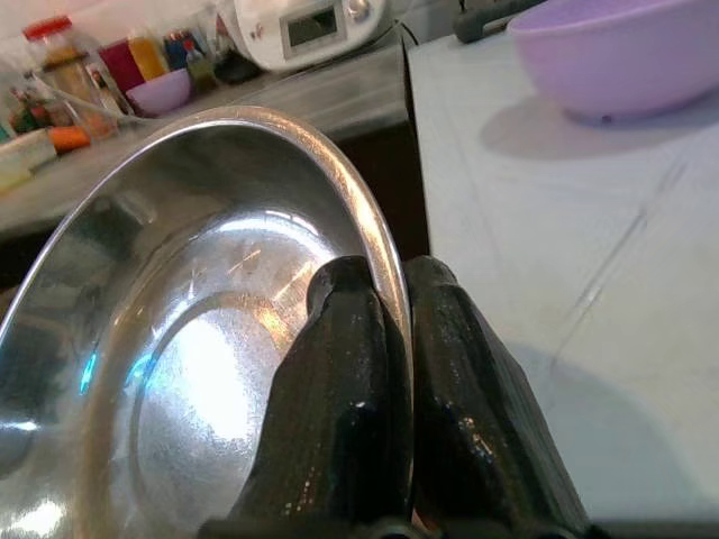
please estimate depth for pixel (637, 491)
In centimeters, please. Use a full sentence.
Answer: The distance from the camera to pixel (637, 491) is 10.3 cm.
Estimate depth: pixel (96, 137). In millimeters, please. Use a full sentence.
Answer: The distance from the camera to pixel (96, 137) is 917 mm.
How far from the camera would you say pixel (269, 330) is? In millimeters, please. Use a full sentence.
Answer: The depth of pixel (269, 330) is 138 mm.
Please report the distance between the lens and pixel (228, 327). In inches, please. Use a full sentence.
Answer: The range from the camera to pixel (228, 327) is 5.9 in.
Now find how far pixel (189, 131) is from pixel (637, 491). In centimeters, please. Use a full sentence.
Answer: The segment joining pixel (637, 491) and pixel (189, 131) has a length of 14.7 cm.
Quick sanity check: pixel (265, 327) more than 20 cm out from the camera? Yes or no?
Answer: No
